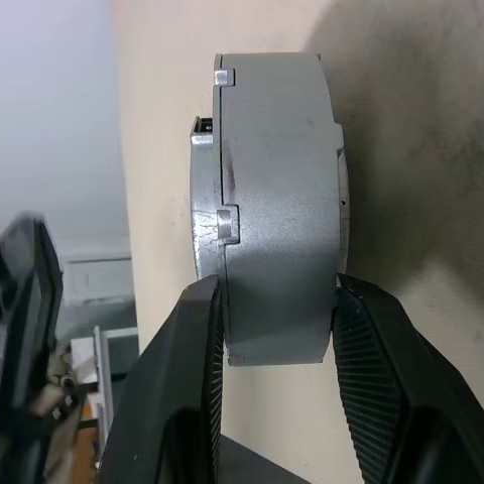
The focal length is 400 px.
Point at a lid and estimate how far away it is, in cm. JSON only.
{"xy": [274, 203], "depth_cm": 8.5}
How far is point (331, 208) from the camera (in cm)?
8.4
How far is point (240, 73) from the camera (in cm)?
9.7
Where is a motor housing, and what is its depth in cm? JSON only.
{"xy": [207, 182], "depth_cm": 9.1}
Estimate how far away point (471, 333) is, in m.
0.097
